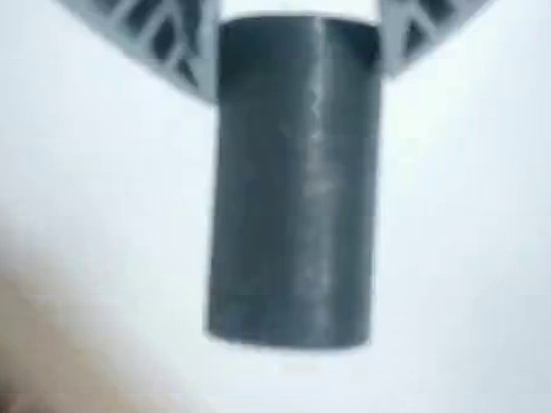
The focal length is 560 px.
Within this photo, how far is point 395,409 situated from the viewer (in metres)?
0.32

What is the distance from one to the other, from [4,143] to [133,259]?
105 millimetres

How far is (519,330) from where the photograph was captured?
334 mm

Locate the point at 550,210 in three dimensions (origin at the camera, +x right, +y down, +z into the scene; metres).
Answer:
(0.161, 0.002, 0.345)

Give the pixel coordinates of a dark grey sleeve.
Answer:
(297, 189)

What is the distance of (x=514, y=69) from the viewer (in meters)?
0.35

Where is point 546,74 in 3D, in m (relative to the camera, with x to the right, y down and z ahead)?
(0.167, -0.082, 0.356)

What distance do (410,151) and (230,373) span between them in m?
0.17

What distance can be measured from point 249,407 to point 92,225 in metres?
0.13

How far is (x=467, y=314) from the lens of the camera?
13.09 inches

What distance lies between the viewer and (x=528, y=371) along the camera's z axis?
33.1 centimetres

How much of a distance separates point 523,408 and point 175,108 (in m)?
0.26

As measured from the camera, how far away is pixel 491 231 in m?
0.34

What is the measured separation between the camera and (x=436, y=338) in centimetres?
32.9

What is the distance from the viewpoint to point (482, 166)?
34.4 cm
